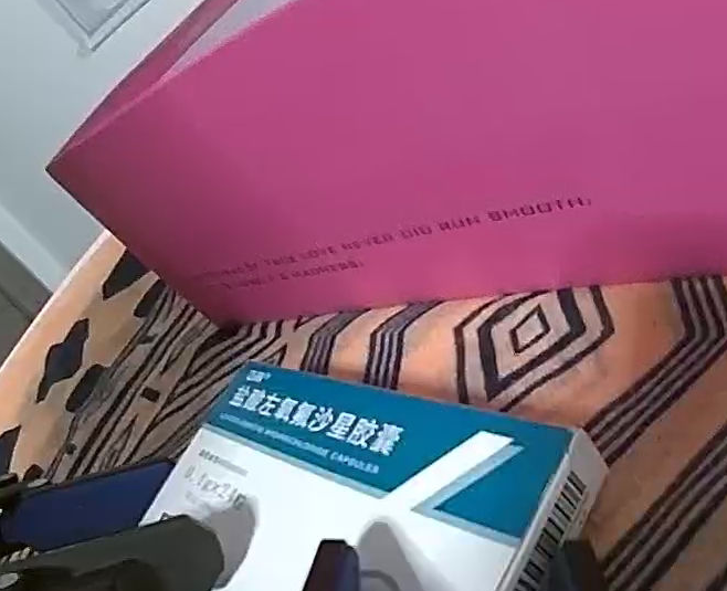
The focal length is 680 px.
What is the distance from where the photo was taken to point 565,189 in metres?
0.158

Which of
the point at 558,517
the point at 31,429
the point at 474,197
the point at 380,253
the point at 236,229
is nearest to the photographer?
the point at 558,517

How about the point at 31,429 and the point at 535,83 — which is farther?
the point at 31,429

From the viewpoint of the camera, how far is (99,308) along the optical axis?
16.82 inches

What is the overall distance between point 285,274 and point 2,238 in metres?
1.350

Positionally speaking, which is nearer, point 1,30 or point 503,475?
point 503,475

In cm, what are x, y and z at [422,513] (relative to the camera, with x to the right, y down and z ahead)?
(1.1, 4.3, 12.8)

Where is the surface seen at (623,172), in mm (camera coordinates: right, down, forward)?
(58, -29, 146)

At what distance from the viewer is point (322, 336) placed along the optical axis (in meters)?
0.245

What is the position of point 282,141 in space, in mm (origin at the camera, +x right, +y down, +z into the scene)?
(-23, -43, 185)

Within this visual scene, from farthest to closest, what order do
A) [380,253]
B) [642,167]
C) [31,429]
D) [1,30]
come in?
[1,30] > [31,429] > [380,253] > [642,167]

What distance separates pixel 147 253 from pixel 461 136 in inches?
6.32

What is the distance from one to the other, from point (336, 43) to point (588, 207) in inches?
2.82

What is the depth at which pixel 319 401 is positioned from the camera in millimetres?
170

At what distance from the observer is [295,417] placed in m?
0.172

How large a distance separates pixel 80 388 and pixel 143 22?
469 millimetres

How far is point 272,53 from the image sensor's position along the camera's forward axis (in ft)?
0.522

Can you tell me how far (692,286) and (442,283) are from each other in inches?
3.06

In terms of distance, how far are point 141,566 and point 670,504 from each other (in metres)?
0.112

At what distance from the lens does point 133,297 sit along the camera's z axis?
0.401 meters

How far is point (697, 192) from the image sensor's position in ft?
0.459

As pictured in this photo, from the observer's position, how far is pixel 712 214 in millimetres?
142

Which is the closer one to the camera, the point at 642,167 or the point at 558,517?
the point at 558,517
